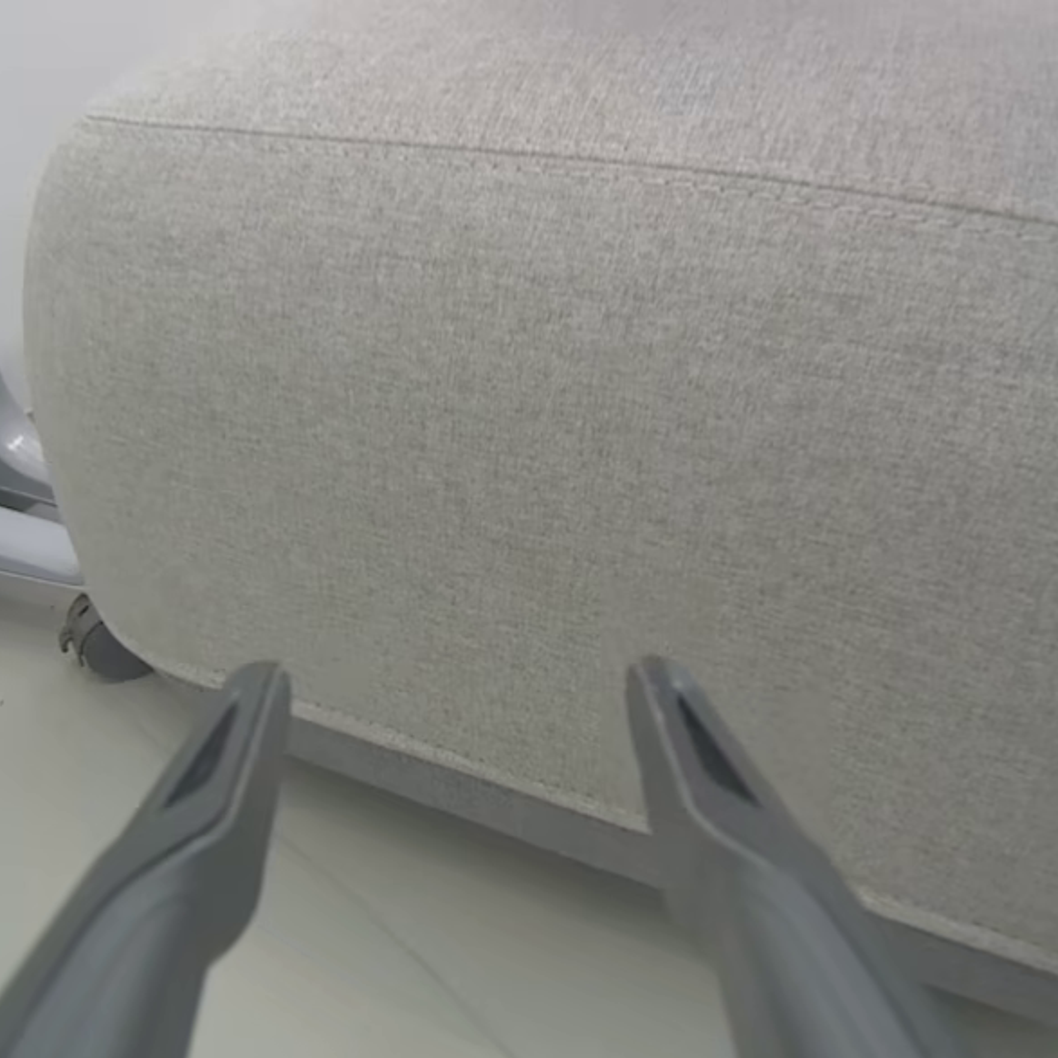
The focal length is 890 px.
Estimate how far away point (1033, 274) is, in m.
0.196
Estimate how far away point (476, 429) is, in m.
0.255
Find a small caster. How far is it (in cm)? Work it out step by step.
Pixel: (103, 669)
Edges: (67, 615), (126, 680)
Span in the image = √((126 - 67)² + (680 - 615)²) = 88 px
True span ≈ 5.3 cm
Depth = focal length × true span / span in the image = 890 × 5.3 / 88 = 53.6 cm
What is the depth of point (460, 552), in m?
0.282
